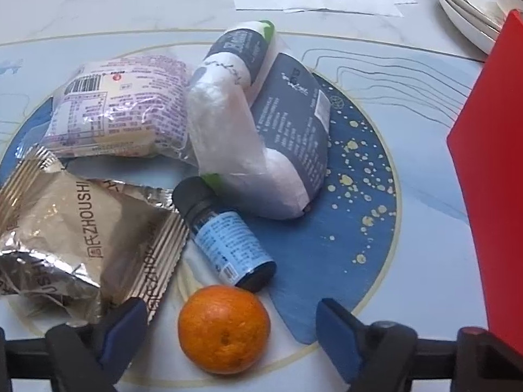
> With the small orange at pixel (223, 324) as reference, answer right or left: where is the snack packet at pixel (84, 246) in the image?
left
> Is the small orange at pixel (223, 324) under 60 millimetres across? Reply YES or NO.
YES
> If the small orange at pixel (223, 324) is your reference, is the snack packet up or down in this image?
up
